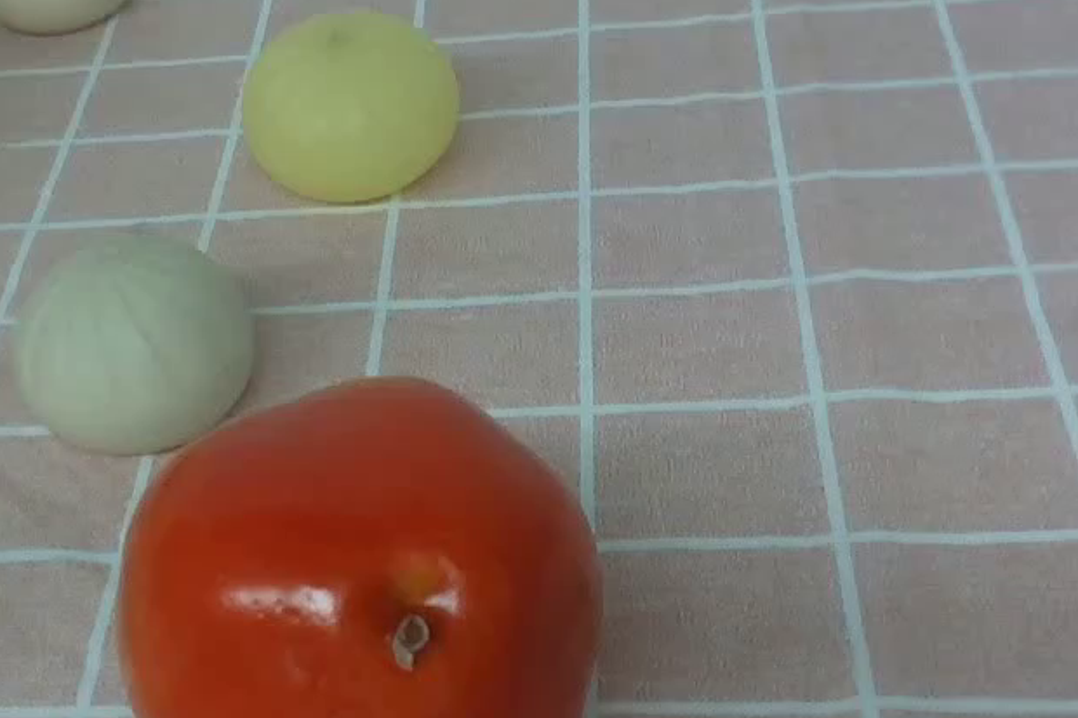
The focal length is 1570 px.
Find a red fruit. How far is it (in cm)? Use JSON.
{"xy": [364, 612], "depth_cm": 21.6}
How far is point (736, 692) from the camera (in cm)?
28.0
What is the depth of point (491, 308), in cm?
36.5
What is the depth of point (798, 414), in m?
0.33
